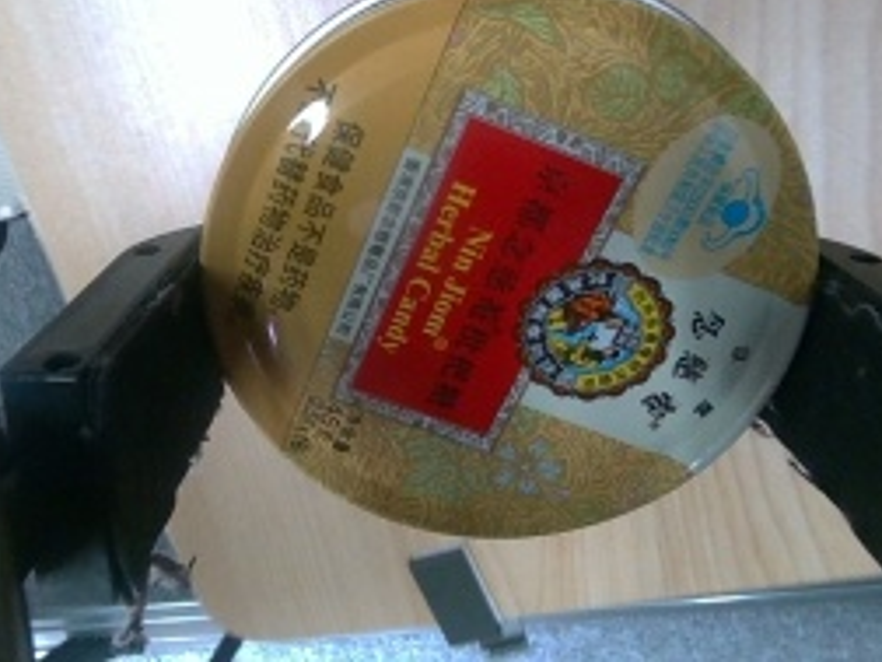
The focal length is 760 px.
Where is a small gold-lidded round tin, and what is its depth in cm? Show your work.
Pixel: (512, 250)
Edge pixels: (204, 250), (813, 250)
Size in pixels = 813 - 204 = 609 px
Real size ≈ 6.8 cm
Distance = focal length * real size / size in pixels = 760 * 6.8 / 609 = 8.5 cm
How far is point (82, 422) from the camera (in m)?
0.065
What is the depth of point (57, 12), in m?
0.201
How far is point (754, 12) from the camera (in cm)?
19.4
